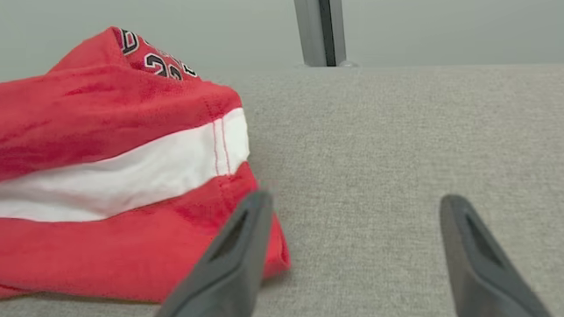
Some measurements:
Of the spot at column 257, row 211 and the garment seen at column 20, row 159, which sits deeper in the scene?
garment seen at column 20, row 159
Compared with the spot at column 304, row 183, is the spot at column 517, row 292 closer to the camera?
Yes.
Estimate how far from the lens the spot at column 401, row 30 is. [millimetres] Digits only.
641
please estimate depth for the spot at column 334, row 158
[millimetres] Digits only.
254
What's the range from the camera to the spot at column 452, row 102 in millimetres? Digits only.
296
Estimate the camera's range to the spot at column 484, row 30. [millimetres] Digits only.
601
